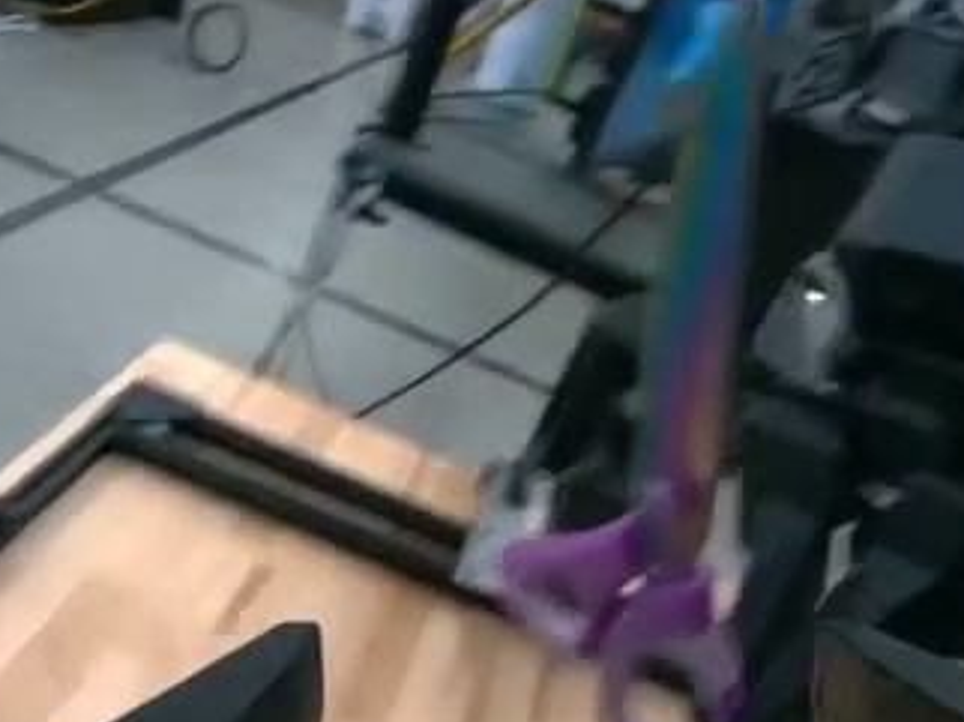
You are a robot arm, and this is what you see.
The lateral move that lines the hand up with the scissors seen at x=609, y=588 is 0.6 inches right.
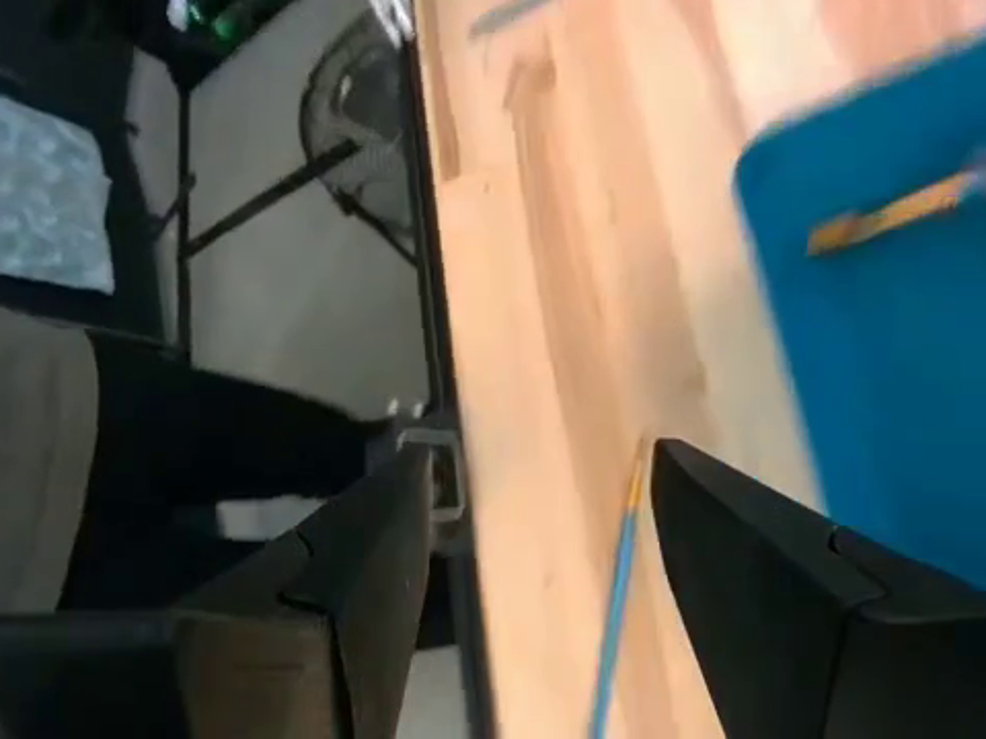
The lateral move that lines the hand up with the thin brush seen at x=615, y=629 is 1.9 inches right.
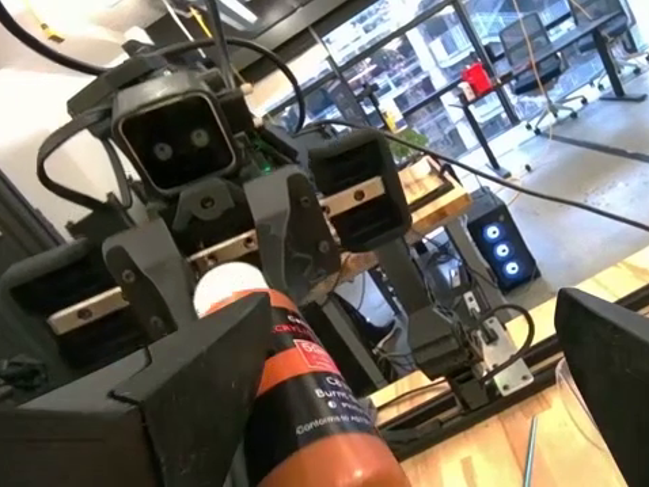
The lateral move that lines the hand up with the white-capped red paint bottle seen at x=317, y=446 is 0.9 inches left.
